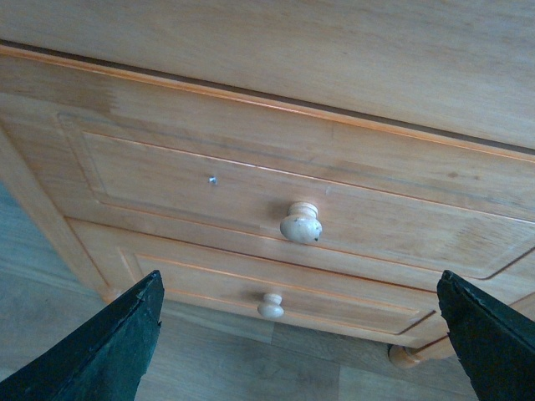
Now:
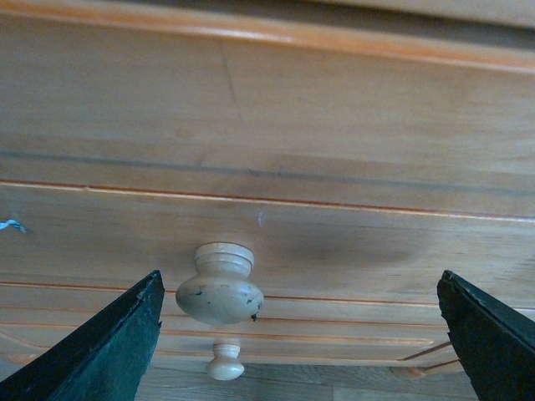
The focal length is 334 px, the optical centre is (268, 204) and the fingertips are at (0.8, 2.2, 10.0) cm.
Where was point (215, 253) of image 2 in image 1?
[300, 206]
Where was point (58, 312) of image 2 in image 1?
[183, 246]
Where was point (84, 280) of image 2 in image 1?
[217, 220]
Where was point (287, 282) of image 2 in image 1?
[329, 234]
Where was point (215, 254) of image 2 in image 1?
[300, 207]
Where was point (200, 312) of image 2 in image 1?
[294, 229]
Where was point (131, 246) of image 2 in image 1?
[259, 199]
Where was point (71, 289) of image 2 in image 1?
[205, 226]
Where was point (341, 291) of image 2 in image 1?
[359, 246]
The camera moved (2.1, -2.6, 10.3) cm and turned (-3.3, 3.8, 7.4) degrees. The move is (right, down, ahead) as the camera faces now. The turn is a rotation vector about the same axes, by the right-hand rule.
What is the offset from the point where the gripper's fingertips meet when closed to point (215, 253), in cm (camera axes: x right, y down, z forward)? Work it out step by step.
Same point in image 1: (300, 206)
Lens distortion: small
Without the rotation = (300, 206) rotated by (3.3, -3.8, -7.4) degrees = (277, 184)
Shift in y = 184 − 253 = -69 px
Pixels from centre = 184 − 204 = -20 px
Depth = (focal length × move down − pixels from centre × move ahead) ÷ shift = (334 × (-2.6) − (-20) × 10.3) ÷ (-69) = (-868.4 − (-206)) ÷ (-69) = -662.4 ÷ (-69) = 9.6 cm
Right of the camera = (x − centre x) × depth ÷ focal length = (215 − 268) × 9.6 ÷ 334 = -1.5 cm
Down from the camera = (y − centre y) × depth ÷ focal length = (253 − 204) × 9.6 ÷ 334 = 1.4 cm
From the fingertips = (right, down, depth) − fingertips = (-1.5, 1.4, 9.6) − (0.8, 2.2, 10.0) = (-2.3, -0.8, -0.4) cm
Would closing now pinch that exact spot? maybe
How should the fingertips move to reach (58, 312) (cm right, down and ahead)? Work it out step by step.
Same point in image 1: (183, 246)
Lens distortion: small
Without the rotation = (183, 246) rotated by (3.3, -3.8, -7.4) degrees = (165, 239)
Shift in x = 165 − 58 = 107 px
Pixels from centre = 165 − 268 = -103 px
Depth = (focal length × move right − pixels from centre × move ahead) ÷ shift = (334 × 2.1 − (-103) × 10.3) ÷ 107 = (701.4 − (-1060.9)) ÷ 107 = 1762.3 ÷ 107 = 16.5 cm
Right of the camera = (x − centre x) × depth ÷ focal length = (58 − 268) × 16.5 ÷ 334 = -10.4 cm
Down from the camera = (y − centre y) × depth ÷ focal length = (312 − 204) × 16.5 ÷ 334 = 5.3 cm
From the fingertips = (right, down, depth) − fingertips = (-10.4, 5.3, 16.5) − (0.8, 2.2, 10.0) = (-11.2, 3.1, 6.5) cm
Would closing now pinch that exact spot? no
